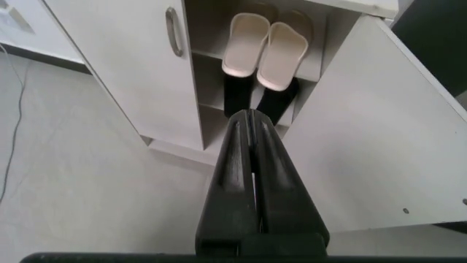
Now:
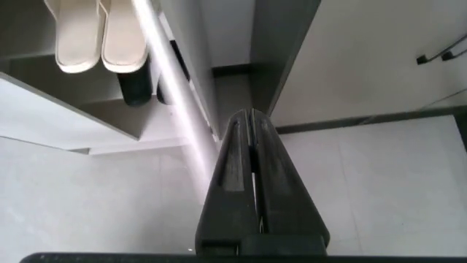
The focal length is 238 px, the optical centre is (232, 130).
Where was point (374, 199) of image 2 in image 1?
out of view
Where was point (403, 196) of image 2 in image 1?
out of view
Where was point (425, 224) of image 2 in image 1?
out of view
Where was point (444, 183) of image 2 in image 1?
out of view
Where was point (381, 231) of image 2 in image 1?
out of view
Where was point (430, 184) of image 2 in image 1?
out of view
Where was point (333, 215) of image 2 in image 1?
out of view
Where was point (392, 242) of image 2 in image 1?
out of view
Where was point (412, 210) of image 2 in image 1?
out of view
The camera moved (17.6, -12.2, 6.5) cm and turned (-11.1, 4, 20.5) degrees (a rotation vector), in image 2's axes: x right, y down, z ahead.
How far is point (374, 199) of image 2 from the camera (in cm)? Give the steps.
In image 1: out of view, so can't triangulate
Depth ~ 94.2 cm
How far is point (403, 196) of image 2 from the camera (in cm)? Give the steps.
In image 1: out of view, so can't triangulate
Depth ~ 93.8 cm
